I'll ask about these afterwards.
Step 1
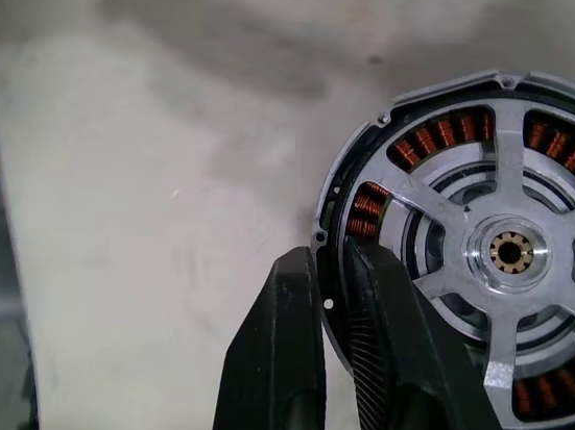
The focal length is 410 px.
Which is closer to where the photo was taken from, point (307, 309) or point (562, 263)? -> The closer one is point (307, 309).
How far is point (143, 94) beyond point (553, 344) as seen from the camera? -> Just about 0.078 m.
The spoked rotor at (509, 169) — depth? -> Roughly 0.092 m from the viewpoint.
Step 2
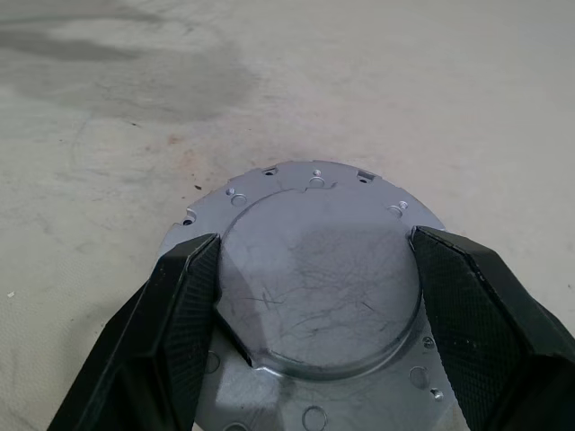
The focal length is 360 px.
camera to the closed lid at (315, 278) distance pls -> The camera is 0.096 m from the closed lid at (315, 278).
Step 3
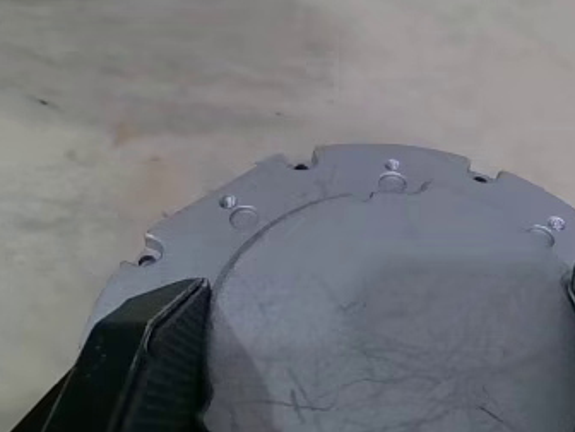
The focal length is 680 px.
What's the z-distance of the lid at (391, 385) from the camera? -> Roughly 0.093 m from the viewpoint.
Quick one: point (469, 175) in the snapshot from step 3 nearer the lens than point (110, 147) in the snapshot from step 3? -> Yes.
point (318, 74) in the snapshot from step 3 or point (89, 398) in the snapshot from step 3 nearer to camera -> The closer one is point (89, 398) in the snapshot from step 3.
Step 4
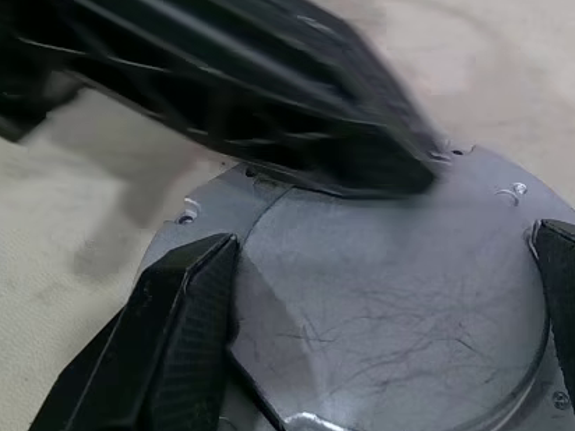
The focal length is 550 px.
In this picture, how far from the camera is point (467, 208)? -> Approximately 0.109 m.
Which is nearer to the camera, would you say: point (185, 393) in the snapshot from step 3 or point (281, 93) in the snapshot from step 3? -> The closer one is point (185, 393) in the snapshot from step 3.
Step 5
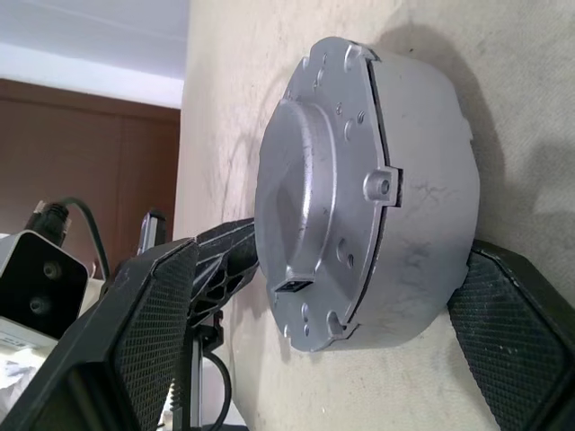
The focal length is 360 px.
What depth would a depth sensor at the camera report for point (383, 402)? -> 0.118 m or so.
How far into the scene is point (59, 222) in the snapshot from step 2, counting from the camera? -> Depth: 0.143 m.
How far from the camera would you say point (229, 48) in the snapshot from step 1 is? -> It's roughly 0.164 m from the lens.
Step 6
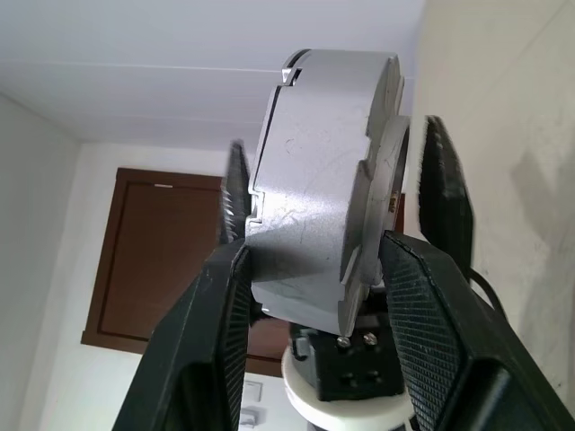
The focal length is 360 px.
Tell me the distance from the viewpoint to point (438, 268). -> That's 0.074 m.
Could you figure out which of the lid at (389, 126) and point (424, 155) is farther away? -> Farther: point (424, 155)
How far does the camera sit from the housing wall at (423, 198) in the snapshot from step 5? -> Roughly 0.076 m.
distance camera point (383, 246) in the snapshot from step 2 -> Depth: 0.104 m.
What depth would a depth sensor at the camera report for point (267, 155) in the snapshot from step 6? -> The camera is 0.099 m from point (267, 155) in the snapshot from step 6.
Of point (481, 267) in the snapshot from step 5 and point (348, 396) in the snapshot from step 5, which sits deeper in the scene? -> Point (348, 396) in the snapshot from step 5 is the farther one.
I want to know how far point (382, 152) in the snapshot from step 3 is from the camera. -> Roughly 0.127 m from the viewpoint.
